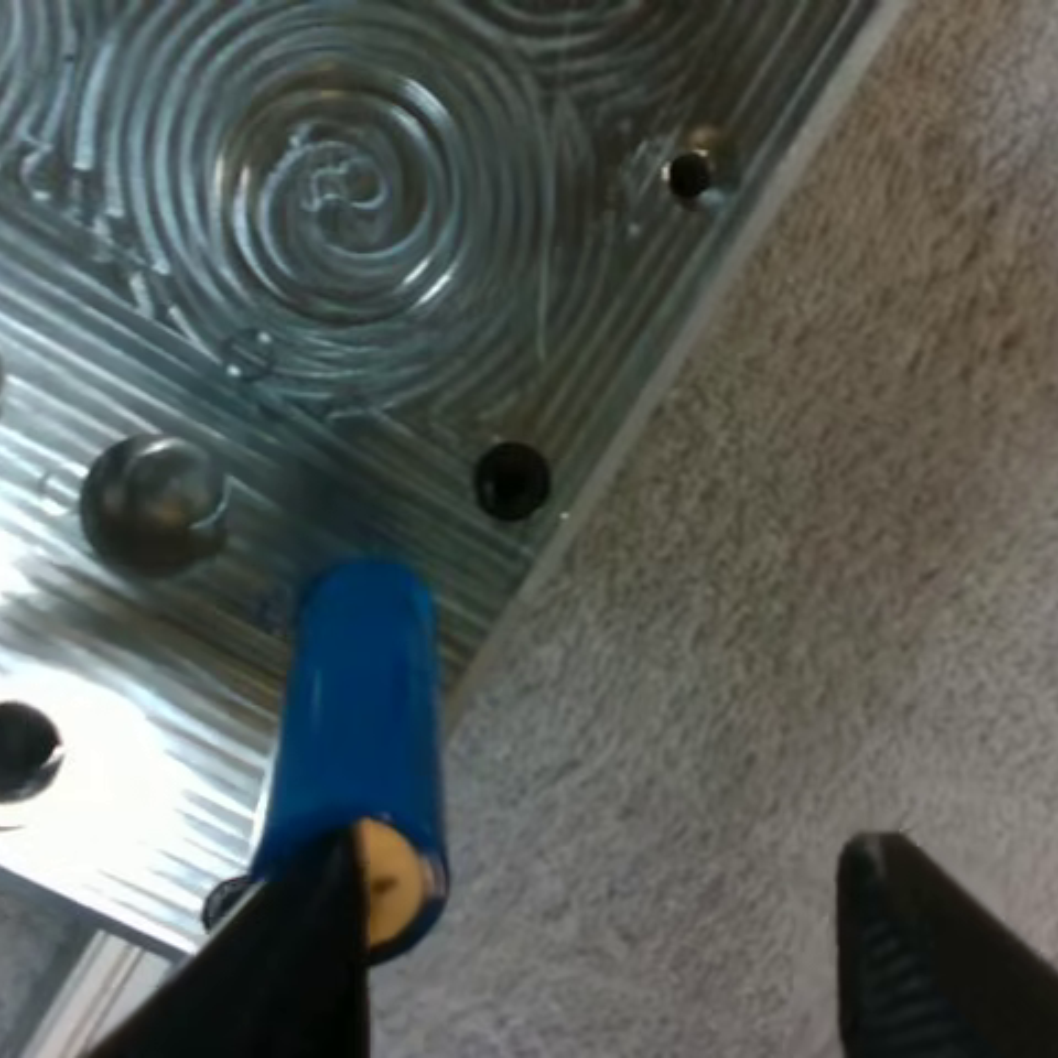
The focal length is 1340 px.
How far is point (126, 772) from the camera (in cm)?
17.4
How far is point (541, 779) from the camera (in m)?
0.25
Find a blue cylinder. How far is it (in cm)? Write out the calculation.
Location: (358, 750)
Opposite edges: (279, 743), (440, 773)
Size in the image = sqrt((440 - 279)**2 + (773 - 743)**2) = 164 px
Actual size ~ 1.7 cm
Distance from the camera = focal length * actual size / size in the image = 1340 * 1.7 / 164 = 13.9 cm
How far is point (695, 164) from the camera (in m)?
0.18
